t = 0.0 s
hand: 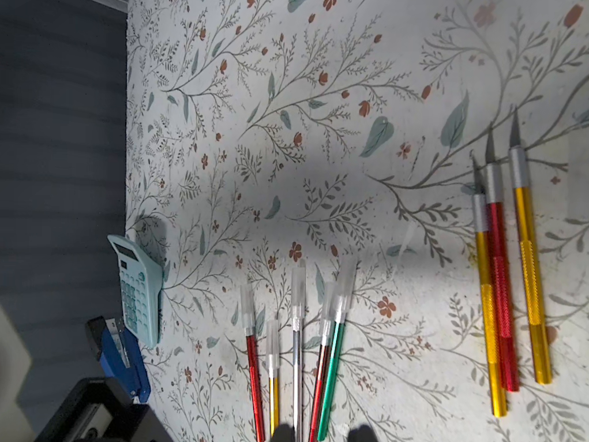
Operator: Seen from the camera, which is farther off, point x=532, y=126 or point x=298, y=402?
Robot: Point x=298, y=402.
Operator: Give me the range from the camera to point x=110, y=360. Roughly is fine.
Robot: 24 inches.
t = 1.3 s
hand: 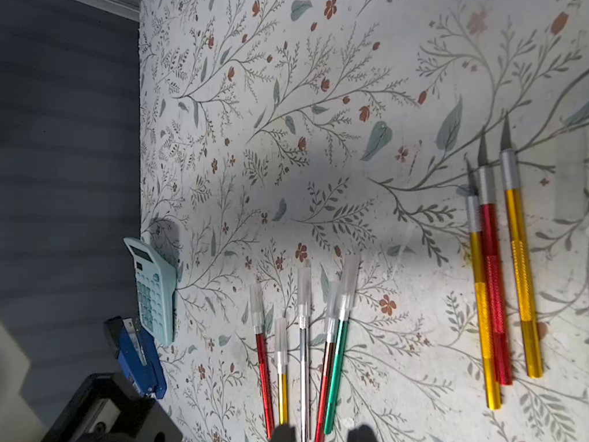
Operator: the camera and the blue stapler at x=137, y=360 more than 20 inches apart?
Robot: Yes.
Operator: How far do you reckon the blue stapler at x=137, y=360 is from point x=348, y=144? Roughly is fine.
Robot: 20 inches.
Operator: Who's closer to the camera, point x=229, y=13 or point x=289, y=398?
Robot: Point x=289, y=398.
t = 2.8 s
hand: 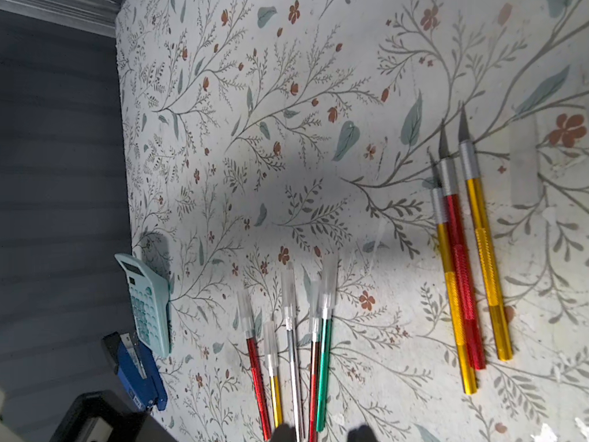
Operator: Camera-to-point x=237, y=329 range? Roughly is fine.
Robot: 17 inches.
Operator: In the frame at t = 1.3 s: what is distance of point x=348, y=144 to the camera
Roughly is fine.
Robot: 12 inches.
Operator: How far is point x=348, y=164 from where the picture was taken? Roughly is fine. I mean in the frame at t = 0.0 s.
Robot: 12 inches.
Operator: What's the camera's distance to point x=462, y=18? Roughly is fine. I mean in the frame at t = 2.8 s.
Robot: 8 inches.
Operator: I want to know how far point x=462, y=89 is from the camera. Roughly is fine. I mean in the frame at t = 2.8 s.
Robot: 9 inches.
